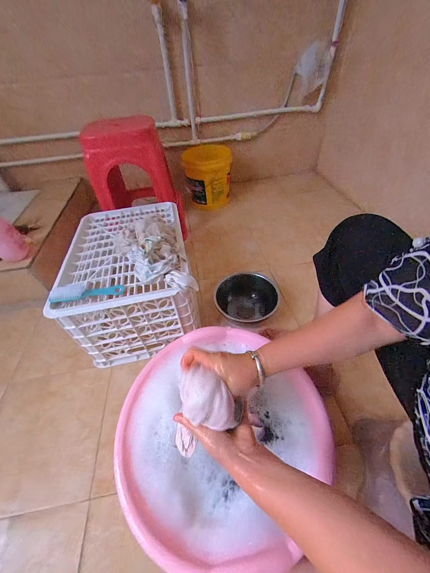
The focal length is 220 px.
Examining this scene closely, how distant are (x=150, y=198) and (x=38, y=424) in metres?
1.179

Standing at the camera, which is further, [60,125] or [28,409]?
[60,125]

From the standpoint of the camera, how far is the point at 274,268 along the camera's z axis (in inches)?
37.03

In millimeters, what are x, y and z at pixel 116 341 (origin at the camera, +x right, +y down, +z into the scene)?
(-271, 150, 601)

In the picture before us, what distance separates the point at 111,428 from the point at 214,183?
3.993 ft

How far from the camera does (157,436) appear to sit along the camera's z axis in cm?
41.7

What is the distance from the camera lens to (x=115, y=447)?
40.6 centimetres

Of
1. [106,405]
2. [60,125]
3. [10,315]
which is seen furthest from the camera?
[60,125]

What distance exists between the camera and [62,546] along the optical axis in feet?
1.378

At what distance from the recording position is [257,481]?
272mm

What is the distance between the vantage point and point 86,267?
61.0 centimetres

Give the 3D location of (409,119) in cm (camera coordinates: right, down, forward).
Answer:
(70.1, -60.1, 78.9)

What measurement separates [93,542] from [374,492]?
1.783 ft

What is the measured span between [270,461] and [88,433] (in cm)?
49.4

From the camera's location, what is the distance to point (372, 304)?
0.267 m

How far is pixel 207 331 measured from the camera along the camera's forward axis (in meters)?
0.541

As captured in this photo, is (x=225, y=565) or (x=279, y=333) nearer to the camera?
(x=225, y=565)

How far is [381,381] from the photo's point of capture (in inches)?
22.81

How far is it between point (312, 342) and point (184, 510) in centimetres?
33.9

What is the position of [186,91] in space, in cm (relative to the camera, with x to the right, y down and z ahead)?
(-12.8, -87.8, 98.5)

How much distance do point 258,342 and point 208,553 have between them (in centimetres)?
35.7

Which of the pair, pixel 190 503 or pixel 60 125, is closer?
pixel 190 503

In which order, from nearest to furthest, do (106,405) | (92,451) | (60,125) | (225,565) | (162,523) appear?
(225,565) < (162,523) < (92,451) < (106,405) < (60,125)
